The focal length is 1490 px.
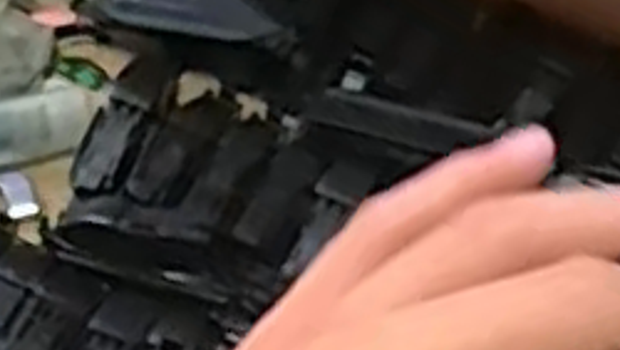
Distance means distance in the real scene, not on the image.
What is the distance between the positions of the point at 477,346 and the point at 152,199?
0.870ft

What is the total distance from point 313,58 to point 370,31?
2.4 cm

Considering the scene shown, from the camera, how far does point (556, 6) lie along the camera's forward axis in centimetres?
58.1

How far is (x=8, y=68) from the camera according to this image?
0.561 meters

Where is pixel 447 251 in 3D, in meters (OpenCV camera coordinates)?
(0.026, 0.015, 0.287)

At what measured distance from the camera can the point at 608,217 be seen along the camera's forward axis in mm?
296

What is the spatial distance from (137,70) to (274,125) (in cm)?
5.5

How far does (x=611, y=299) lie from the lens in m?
0.274

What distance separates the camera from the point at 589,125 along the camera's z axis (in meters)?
0.552

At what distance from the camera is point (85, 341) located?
1.617 ft

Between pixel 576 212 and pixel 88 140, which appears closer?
pixel 576 212

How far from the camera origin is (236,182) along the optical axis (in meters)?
0.529

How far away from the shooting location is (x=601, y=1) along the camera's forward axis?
1.909 feet

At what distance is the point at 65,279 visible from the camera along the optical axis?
51.2cm

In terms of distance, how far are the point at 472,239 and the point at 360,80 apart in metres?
0.285

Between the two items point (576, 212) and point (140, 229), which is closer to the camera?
point (576, 212)

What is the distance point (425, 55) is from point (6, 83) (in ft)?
0.514

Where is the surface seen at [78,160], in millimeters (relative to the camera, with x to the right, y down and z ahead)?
(-84, -5, 536)

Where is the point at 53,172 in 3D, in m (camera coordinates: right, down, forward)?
(-0.096, -0.001, 0.554)

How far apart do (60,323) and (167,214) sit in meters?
0.052
